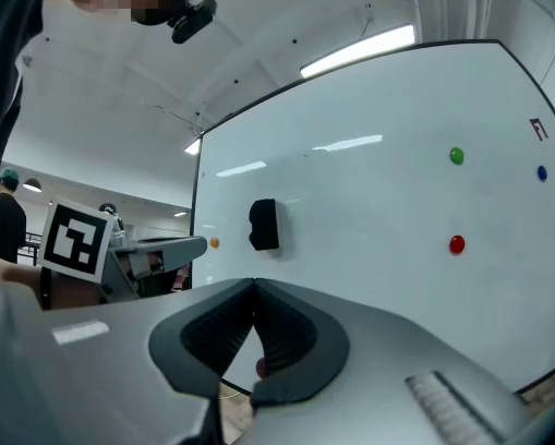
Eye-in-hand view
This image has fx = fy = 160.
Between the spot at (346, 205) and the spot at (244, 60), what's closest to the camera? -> the spot at (346, 205)
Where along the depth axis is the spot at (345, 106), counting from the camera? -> 0.34 m
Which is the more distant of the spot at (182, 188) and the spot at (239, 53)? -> the spot at (182, 188)
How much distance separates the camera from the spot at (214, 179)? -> 0.51 m
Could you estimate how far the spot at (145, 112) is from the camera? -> 2.02 m
